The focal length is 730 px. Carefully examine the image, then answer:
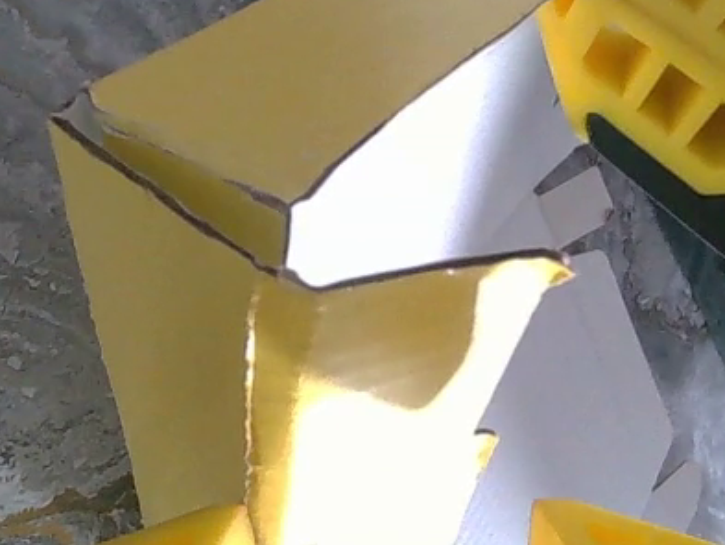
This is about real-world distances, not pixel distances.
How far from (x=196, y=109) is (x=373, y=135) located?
1.9cm

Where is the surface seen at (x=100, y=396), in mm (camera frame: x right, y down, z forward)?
(-59, 28, 163)

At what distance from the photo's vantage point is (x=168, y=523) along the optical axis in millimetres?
84

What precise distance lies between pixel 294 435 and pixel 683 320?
1.138 ft

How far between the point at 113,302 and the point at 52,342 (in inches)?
2.86

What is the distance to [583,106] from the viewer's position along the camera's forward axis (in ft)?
0.440

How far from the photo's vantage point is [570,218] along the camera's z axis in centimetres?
30.7

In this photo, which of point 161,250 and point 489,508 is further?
point 489,508

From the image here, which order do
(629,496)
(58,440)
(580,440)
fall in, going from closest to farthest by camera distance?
(58,440) → (580,440) → (629,496)

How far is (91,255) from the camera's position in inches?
3.53

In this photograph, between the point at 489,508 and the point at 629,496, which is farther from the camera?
the point at 629,496

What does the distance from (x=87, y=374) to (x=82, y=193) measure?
8.9cm

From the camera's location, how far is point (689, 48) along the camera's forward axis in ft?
0.388

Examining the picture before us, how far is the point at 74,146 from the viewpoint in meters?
0.079

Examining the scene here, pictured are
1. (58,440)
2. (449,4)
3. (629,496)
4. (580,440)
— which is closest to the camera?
(449,4)

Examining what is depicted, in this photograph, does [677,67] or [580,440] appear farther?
[580,440]

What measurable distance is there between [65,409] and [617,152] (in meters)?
0.125

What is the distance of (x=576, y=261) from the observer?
0.309 m

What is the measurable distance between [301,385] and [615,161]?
0.281ft

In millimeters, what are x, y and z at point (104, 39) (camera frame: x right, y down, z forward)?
(-60, -54, 170)

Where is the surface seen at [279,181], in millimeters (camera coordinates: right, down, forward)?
(-8, -9, 71)

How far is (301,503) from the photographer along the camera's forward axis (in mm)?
92

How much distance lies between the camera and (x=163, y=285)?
83mm
